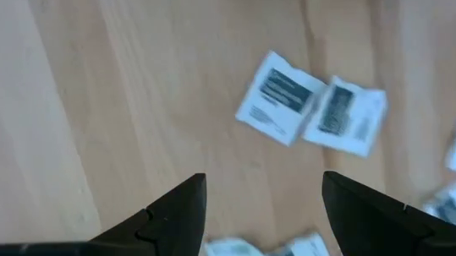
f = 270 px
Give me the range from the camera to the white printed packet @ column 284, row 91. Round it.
20 cm.
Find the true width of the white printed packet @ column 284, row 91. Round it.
5 cm.
